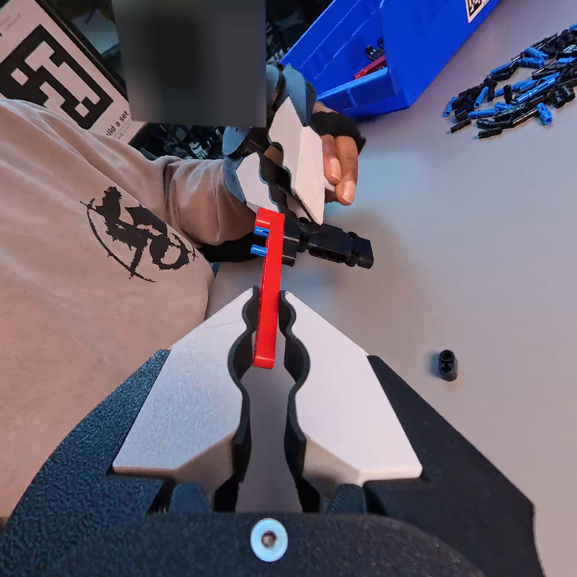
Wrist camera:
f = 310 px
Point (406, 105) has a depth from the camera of 39.1 cm.
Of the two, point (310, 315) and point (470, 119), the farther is point (470, 119).
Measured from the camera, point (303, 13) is 259.1 cm away.
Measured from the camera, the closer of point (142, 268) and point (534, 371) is point (534, 371).
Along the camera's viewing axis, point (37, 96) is 61.8 cm out.
